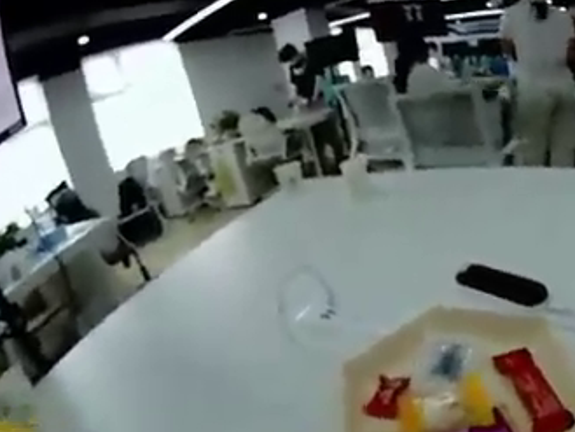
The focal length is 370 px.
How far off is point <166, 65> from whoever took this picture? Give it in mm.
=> about 5214 mm
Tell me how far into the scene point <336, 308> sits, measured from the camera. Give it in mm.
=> about 452 mm
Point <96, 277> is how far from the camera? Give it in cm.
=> about 198.4 cm
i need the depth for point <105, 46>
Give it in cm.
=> about 450.8 cm
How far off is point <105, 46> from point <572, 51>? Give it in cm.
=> about 539.2 cm
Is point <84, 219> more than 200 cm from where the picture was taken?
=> yes
